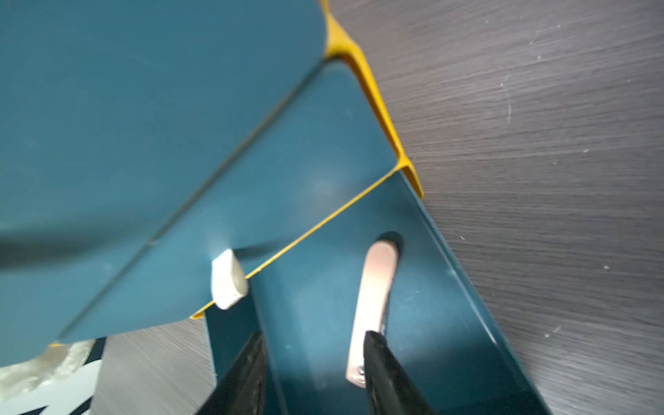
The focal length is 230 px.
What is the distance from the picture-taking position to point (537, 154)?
14.7 centimetres

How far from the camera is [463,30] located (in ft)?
0.609

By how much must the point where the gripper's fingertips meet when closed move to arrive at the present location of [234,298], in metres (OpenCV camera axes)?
(-0.037, -0.016, 0.003)

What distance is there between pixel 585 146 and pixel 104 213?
22.6 centimetres

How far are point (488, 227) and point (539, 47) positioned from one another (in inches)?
4.70

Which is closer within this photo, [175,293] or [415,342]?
[175,293]

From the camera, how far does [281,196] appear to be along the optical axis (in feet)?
0.272

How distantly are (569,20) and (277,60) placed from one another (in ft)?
0.717

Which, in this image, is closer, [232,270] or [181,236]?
[181,236]

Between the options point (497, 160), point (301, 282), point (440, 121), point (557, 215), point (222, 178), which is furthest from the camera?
point (301, 282)

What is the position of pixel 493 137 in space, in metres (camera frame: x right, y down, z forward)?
(0.120, -0.046, 0.161)

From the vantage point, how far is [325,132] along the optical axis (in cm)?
6.6

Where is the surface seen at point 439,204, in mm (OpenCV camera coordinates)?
(87, -3, 171)

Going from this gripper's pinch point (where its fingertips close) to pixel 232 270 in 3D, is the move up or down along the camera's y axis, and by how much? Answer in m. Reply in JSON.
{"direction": "up", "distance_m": 0.026}

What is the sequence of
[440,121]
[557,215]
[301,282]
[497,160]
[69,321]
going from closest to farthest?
1. [69,321]
2. [557,215]
3. [497,160]
4. [440,121]
5. [301,282]

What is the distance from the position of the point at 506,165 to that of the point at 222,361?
0.235 metres

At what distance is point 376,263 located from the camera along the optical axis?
0.172 m

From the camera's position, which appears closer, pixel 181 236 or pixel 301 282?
pixel 181 236

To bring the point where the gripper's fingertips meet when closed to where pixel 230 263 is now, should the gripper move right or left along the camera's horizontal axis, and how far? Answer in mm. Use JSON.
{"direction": "left", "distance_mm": 40}

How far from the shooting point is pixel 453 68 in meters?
0.184

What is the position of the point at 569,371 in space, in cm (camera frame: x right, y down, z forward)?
(13.2, 8.1, 12.3)

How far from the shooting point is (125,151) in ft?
0.156

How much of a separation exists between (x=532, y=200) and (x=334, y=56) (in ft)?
0.529

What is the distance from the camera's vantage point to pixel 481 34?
0.178 m

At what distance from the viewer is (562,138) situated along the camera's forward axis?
0.465 ft

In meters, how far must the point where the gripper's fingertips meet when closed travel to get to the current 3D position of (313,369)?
0.119

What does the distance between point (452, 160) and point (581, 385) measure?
5.30 inches
